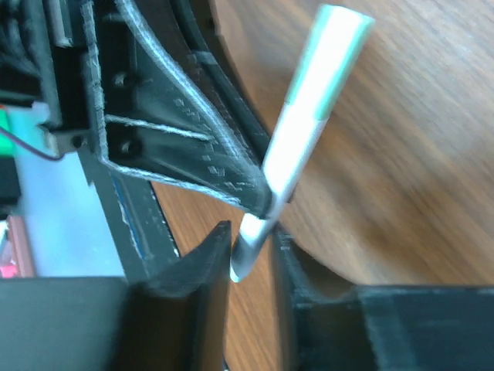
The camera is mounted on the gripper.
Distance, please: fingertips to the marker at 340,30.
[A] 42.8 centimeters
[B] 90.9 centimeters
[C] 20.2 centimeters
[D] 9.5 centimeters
D
